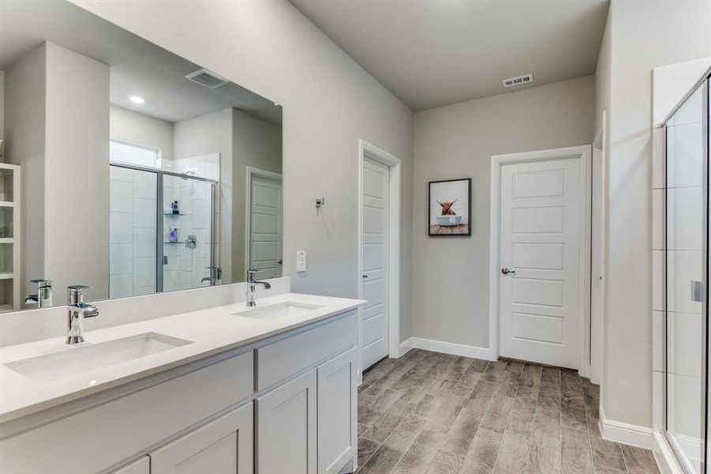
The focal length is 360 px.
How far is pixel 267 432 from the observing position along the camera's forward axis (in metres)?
1.32

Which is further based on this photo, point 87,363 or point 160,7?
point 160,7

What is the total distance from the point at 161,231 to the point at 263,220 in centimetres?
60

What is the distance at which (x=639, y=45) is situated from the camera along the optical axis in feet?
7.05

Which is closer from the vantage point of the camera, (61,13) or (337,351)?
(61,13)

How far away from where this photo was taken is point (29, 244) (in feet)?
3.86

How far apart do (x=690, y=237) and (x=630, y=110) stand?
0.87 m

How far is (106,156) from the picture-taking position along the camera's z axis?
1363 millimetres

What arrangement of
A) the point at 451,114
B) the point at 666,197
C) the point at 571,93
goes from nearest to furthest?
the point at 666,197 → the point at 571,93 → the point at 451,114

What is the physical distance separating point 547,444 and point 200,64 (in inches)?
113

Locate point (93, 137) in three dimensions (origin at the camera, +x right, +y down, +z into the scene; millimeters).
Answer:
(-971, -367, 1323)

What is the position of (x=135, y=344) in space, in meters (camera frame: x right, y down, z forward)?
(-0.77, 0.38, 1.25)

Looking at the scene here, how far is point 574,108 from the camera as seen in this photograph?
3289 mm

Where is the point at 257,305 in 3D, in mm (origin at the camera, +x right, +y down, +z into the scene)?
(-501, 349, 1828)

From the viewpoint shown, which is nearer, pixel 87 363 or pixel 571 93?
pixel 87 363

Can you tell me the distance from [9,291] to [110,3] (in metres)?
1.10

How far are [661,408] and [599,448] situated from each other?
1.37 ft

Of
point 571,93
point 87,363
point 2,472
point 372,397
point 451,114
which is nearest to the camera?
point 2,472

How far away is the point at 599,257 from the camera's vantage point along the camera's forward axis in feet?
9.93

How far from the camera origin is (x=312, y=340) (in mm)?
1560

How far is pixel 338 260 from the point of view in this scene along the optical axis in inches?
108

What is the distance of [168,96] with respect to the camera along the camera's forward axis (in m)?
1.59

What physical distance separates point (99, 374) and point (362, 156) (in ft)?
8.31
